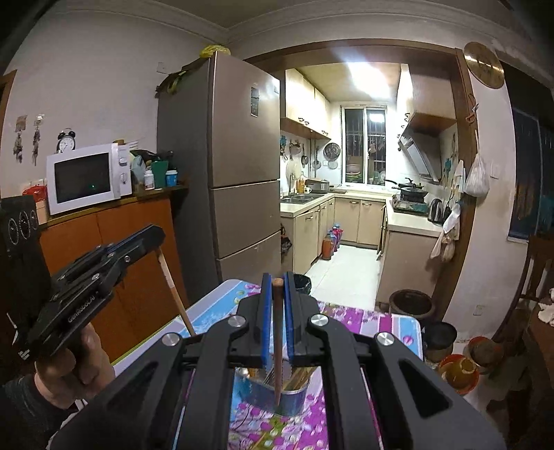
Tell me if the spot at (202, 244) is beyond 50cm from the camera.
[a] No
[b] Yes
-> [b] Yes
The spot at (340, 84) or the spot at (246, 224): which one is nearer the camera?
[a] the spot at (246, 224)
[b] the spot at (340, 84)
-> [a] the spot at (246, 224)
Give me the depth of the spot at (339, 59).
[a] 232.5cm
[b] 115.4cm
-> [b] 115.4cm
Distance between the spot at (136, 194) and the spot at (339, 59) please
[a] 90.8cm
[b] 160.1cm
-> [b] 160.1cm
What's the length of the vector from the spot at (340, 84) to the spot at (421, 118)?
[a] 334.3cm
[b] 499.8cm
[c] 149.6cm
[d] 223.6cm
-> [c] 149.6cm
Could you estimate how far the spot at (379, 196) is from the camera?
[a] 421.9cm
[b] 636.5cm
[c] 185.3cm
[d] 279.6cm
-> [d] 279.6cm
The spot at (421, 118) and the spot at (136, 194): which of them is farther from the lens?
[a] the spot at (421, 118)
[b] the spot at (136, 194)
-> [a] the spot at (421, 118)
